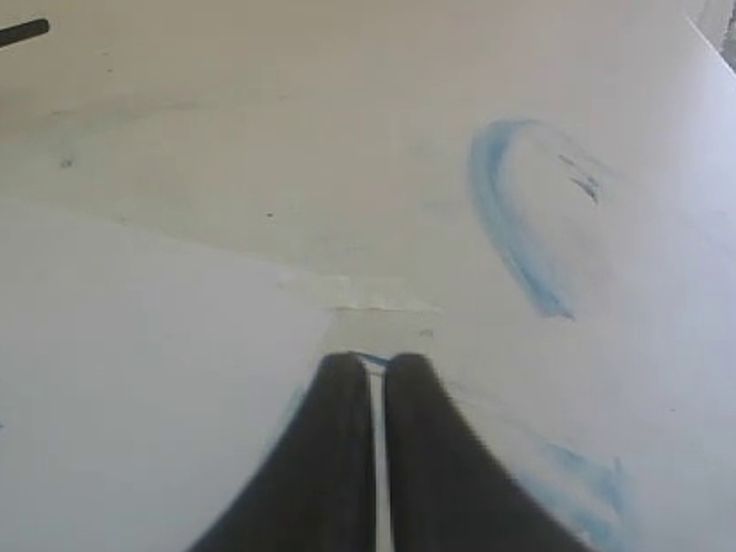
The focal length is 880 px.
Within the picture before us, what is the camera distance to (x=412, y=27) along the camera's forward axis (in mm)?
587

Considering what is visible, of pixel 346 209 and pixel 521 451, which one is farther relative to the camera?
pixel 346 209

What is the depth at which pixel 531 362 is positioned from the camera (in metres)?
0.350

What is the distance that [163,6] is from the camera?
595 mm

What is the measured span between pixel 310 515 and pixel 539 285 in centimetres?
31.3

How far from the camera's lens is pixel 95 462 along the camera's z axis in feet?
1.001

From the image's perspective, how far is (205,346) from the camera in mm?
348

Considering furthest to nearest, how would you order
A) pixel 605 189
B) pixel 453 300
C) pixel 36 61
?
pixel 36 61, pixel 605 189, pixel 453 300

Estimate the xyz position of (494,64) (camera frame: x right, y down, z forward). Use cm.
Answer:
(8.0, -13.4, 54.7)

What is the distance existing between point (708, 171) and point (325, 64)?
0.762 feet

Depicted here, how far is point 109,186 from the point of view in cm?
42.9

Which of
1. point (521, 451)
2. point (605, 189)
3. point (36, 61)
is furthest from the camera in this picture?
point (36, 61)

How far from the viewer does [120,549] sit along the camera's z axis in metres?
0.281

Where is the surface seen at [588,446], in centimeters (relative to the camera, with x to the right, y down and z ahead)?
(7.8, 5.9, 32.0)

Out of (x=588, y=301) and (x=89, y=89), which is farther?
(x=89, y=89)

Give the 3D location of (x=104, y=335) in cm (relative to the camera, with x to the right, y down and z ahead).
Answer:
(-10.4, 2.3, 35.0)

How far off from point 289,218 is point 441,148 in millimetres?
102

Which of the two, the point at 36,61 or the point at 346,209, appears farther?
the point at 36,61

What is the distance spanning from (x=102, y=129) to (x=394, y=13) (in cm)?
23.6

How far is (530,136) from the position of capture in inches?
18.97

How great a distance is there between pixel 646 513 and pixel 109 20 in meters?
0.453

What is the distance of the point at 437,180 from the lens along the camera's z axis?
444 mm

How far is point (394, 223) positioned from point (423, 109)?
114 millimetres
